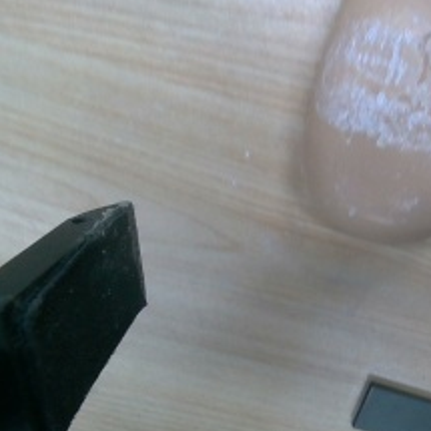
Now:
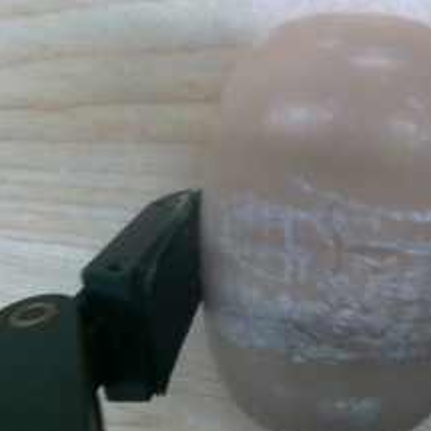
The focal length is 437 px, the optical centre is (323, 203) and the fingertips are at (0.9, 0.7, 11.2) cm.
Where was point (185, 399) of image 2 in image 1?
[268, 231]
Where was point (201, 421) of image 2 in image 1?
[275, 252]
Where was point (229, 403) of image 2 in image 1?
[301, 237]
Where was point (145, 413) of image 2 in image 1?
[234, 240]
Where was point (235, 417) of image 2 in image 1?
[303, 250]
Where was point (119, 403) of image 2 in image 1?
[216, 229]
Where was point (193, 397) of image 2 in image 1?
[274, 230]
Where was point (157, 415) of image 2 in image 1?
[243, 243]
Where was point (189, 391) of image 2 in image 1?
[273, 224]
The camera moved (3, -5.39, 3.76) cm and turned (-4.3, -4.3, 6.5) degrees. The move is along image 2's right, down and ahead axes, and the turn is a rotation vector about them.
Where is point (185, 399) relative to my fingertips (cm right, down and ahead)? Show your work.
Match in image 1: (268, 231)
Lens distortion: small
Corrected for the turn = (268, 231) rotated by (4.3, 4.3, -6.5) degrees = (303, 202)
Shift in y = 202 − 399 = -197 px
Pixels from centre = 202 − 203 = -1 px
Depth = (focal length × move down − pixels from centre × move ahead) / shift = (437 × (-5.39) − (-1) × 3.76) / (-197) = (-2355.43 − (-3.76)) / (-197) = -2351.67 / (-197) = 11.9 cm
Right of the camera = (x − centre x) × depth / focal length = (185 − 323) × 11.9 / 437 = -3.8 cm
Down from the camera = (y − centre y) × depth / focal length = (399 − 203) × 11.9 / 437 = 5.3 cm
From the fingertips = (right, down, depth) − fingertips = (-3.8, 5.3, 11.9) − (0.9, 0.7, 11.2) = (-4.7, 4.6, 0.7) cm
Is that point where the fingertips would close? no
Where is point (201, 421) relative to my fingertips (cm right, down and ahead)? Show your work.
Match in image 1: (275, 252)
Lens distortion: small
Corrected for the turn = (275, 252) rotated by (4.3, 4.3, -6.5) degrees = (312, 222)
Shift in y = 222 − 421 = -199 px
Pixels from centre = 222 − 203 = 19 px
Depth = (focal length × move down − pixels from centre × move ahead) / shift = (437 × (-5.39) − 19 × 3.76) / (-199) = (-2355.43 − 71.44) / (-199) = -2426.87 / (-199) = 12.2 cm
Right of the camera = (x − centre x) × depth / focal length = (201 − 323) × 12.2 / 437 = -3.4 cm
Down from the camera = (y − centre y) × depth / focal length = (421 − 203) × 12.2 / 437 = 6.1 cm
From the fingertips = (right, down, depth) − fingertips = (-3.4, 6.1, 12.2) − (0.9, 0.7, 11.2) = (-4.3, 5.4, 1.0) cm
Is that point where the fingertips would close? no
